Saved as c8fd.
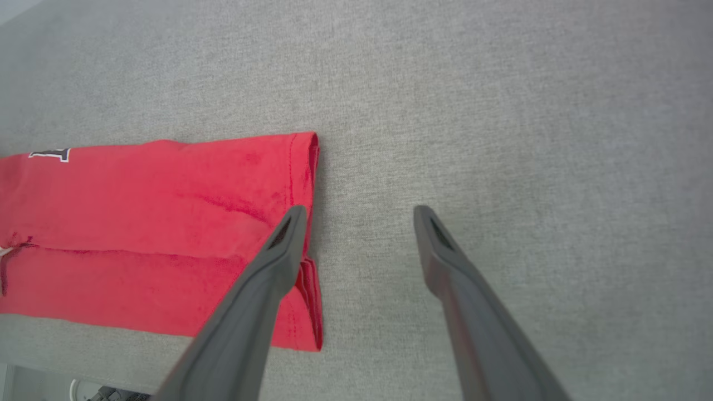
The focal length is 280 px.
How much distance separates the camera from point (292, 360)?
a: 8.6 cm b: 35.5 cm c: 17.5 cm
c

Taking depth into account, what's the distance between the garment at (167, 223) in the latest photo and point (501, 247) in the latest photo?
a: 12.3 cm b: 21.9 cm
b

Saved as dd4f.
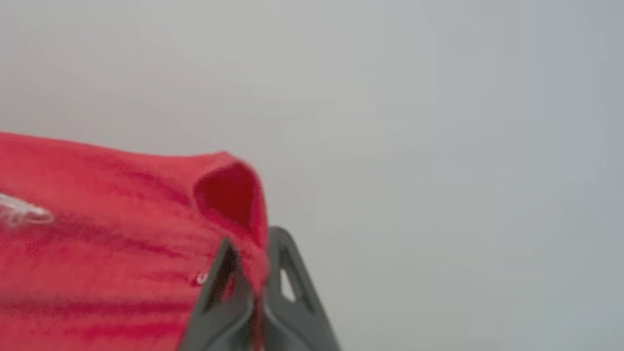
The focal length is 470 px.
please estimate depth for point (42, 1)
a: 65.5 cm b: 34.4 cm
b

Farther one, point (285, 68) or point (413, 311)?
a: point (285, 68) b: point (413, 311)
b

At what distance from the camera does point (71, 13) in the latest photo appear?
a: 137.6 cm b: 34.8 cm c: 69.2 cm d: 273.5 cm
b

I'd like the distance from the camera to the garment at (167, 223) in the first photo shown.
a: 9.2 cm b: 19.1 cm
b

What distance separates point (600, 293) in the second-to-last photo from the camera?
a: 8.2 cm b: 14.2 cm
b

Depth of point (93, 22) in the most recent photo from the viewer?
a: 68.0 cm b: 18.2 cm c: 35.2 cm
c

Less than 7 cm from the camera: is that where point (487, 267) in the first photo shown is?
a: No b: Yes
a

